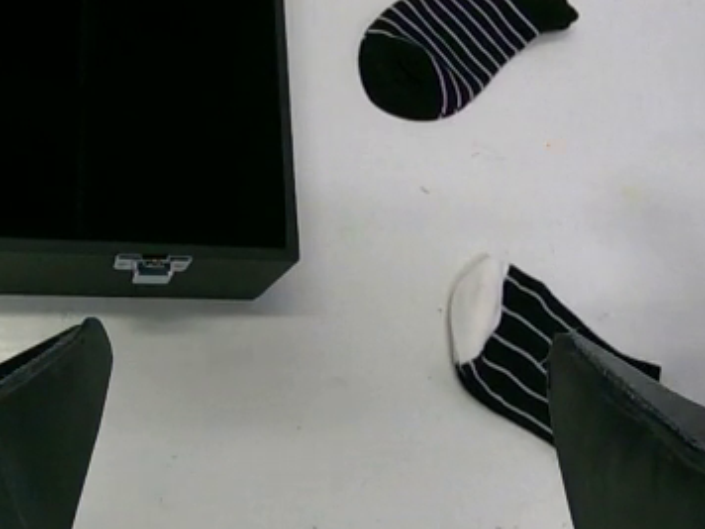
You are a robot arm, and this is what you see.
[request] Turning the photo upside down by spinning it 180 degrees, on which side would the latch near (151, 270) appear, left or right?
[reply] right
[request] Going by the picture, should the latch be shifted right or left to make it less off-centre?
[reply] right
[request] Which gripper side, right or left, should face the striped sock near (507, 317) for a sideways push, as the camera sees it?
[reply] right
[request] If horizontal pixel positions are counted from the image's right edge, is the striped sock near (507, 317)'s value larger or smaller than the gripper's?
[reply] smaller
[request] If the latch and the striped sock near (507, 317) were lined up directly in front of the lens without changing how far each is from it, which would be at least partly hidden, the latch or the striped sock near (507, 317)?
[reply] the striped sock
